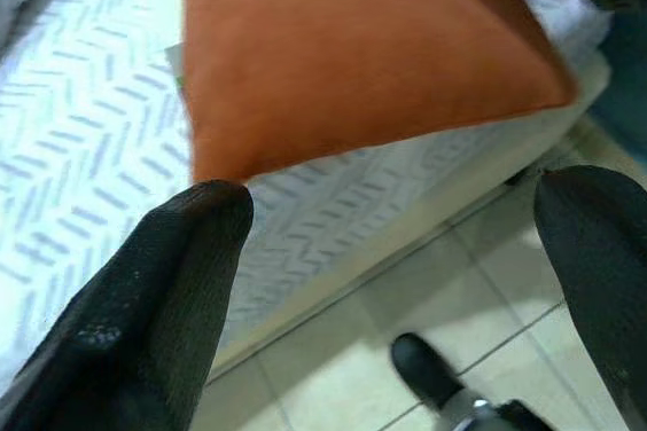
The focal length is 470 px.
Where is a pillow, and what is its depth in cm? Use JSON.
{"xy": [338, 36], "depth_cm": 25.2}
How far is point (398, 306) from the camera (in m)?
0.729
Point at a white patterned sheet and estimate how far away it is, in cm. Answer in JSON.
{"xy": [91, 146], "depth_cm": 35.2}
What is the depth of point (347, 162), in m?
0.351
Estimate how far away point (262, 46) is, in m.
0.251
